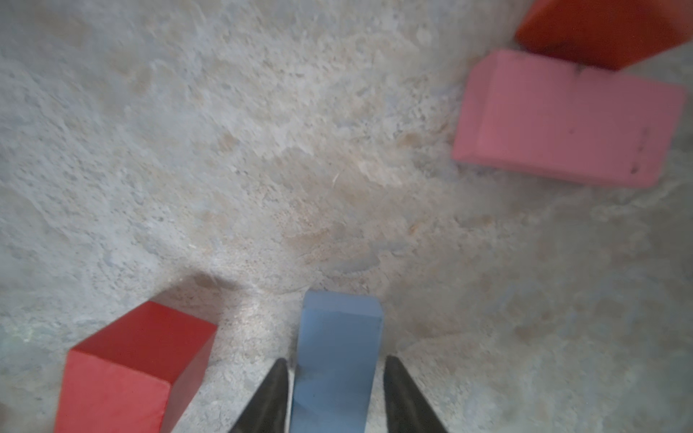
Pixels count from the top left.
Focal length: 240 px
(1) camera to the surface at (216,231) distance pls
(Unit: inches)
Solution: 3.8
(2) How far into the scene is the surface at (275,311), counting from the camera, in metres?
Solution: 0.102
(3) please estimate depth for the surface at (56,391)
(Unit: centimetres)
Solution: 10.6
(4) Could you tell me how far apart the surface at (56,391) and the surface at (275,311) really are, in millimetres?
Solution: 104
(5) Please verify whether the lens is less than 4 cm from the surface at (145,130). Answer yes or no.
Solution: no
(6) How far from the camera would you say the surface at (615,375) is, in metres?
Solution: 0.108
